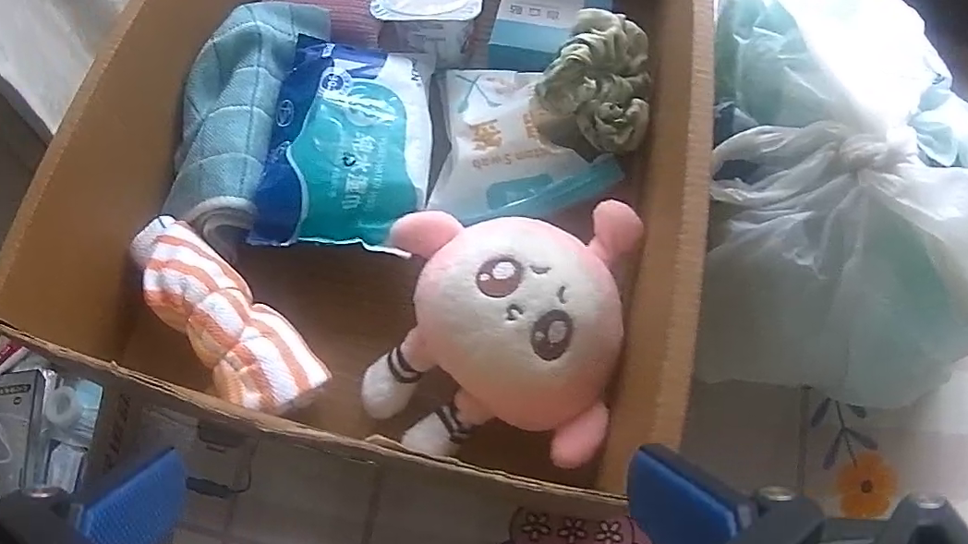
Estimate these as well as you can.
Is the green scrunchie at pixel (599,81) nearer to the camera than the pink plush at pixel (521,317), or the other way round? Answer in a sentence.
Between the pink plush at pixel (521,317) and the green scrunchie at pixel (599,81), the one closer to the camera is the pink plush.

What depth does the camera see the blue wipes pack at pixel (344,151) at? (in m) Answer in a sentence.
Looking through the camera, the blue wipes pack at pixel (344,151) is about 0.330 meters away.

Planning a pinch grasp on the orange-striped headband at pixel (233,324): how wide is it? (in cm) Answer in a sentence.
A grasp on the orange-striped headband at pixel (233,324) requires a jaw opening of about 4.0 centimeters.

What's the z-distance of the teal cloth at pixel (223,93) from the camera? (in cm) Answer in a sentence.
The camera is separated from the teal cloth at pixel (223,93) by 35.7 centimeters.

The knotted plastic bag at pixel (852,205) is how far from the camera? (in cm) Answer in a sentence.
The distance between the lens and the knotted plastic bag at pixel (852,205) is 22.8 centimeters.

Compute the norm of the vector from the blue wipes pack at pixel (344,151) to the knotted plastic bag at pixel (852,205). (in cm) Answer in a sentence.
The distance from the blue wipes pack at pixel (344,151) to the knotted plastic bag at pixel (852,205) is 23.1 centimeters.

